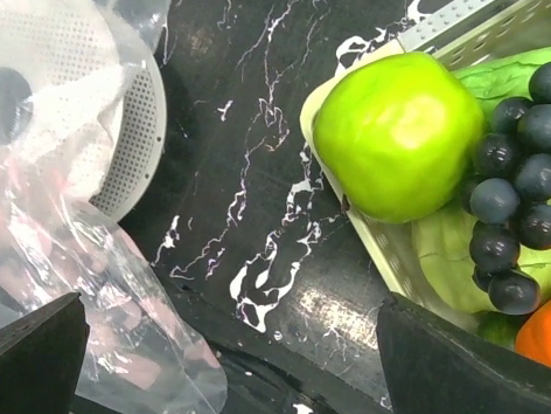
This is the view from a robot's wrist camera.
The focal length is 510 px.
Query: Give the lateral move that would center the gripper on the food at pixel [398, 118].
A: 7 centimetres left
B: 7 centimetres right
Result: B: 7 centimetres right
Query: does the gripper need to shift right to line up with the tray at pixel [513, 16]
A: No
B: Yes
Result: B: Yes
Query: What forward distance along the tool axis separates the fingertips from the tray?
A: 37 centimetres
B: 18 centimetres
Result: B: 18 centimetres
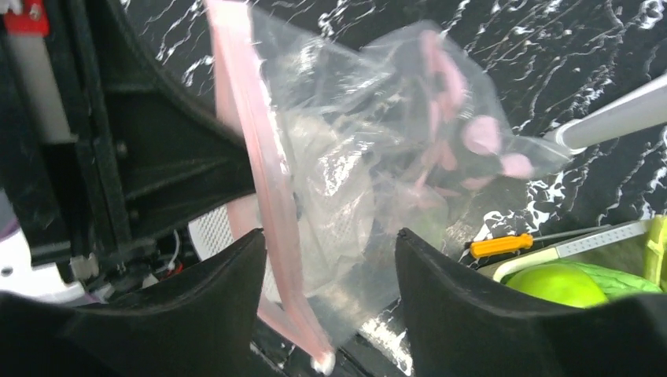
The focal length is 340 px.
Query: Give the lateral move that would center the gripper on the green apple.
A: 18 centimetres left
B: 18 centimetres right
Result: B: 18 centimetres right
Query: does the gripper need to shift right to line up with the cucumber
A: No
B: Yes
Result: B: Yes
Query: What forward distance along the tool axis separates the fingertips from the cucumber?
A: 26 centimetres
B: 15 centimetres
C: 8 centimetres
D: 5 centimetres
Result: D: 5 centimetres
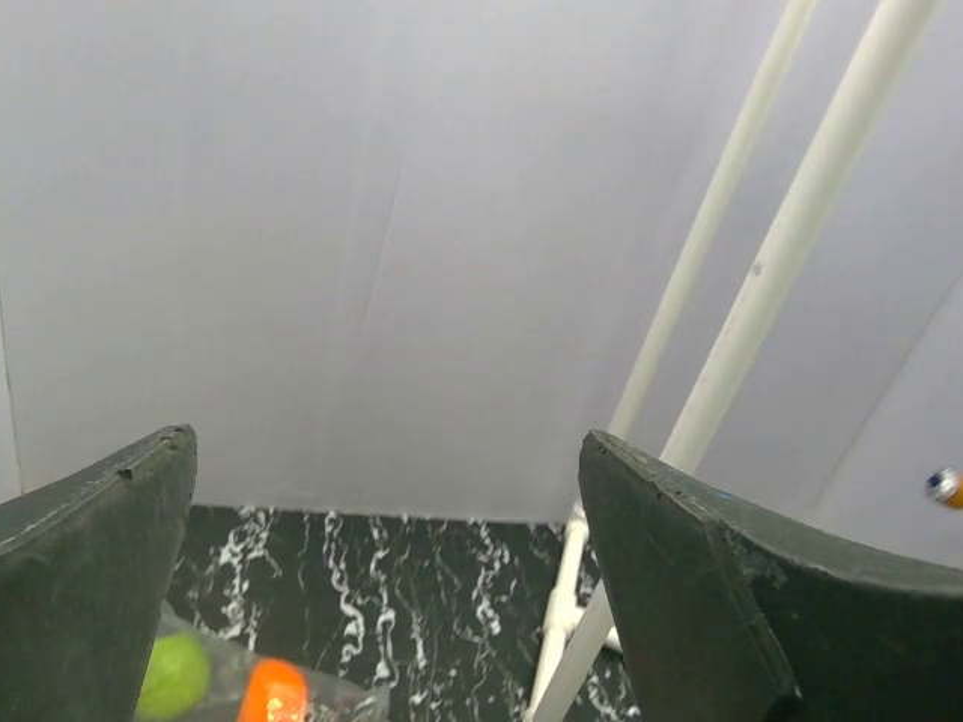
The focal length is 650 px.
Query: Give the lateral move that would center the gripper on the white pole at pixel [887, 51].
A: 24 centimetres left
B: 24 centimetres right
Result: B: 24 centimetres right
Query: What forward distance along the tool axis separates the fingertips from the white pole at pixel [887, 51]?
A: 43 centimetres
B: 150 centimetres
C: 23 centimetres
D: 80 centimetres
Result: C: 23 centimetres
